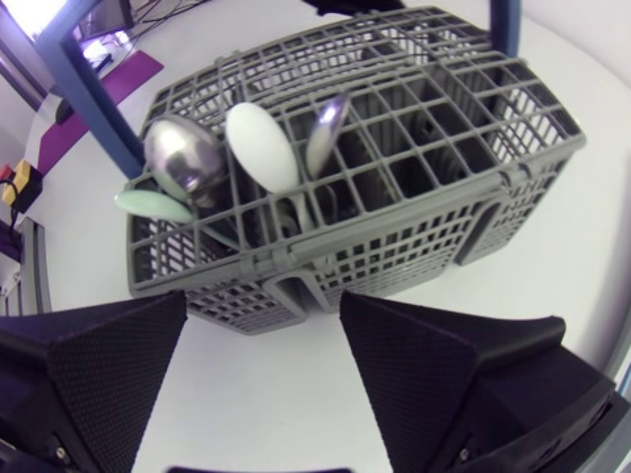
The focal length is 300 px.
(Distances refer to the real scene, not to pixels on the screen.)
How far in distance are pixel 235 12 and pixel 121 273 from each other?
595 millimetres

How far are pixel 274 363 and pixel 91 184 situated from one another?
1.166 feet

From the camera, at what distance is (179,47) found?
476mm

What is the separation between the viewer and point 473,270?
0.197 meters

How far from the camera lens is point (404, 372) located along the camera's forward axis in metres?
0.072

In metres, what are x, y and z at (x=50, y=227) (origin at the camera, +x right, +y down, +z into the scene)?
(-0.387, -0.007, 0.314)

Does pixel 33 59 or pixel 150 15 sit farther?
pixel 33 59

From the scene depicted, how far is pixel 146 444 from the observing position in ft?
0.565

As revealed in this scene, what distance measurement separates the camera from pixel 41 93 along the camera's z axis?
7.818 feet

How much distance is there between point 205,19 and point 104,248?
1.958 feet

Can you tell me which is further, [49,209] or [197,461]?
[49,209]

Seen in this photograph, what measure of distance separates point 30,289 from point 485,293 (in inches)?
17.88

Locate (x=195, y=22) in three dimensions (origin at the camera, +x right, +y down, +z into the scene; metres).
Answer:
(-0.268, -0.516, 0.540)

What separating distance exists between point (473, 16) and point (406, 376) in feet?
1.810

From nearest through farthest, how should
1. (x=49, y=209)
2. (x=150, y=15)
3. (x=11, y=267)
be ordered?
1. (x=11, y=267)
2. (x=49, y=209)
3. (x=150, y=15)

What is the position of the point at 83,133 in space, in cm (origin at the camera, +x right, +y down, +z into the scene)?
(-42.8, -19.3, 41.1)

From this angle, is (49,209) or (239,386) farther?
(49,209)

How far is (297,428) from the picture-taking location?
0.171m

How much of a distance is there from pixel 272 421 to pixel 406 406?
0.143 meters

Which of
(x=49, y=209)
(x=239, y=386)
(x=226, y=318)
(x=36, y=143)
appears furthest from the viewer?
(x=36, y=143)

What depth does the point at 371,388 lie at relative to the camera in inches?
3.50

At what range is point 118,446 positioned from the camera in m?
0.050

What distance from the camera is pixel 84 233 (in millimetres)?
290
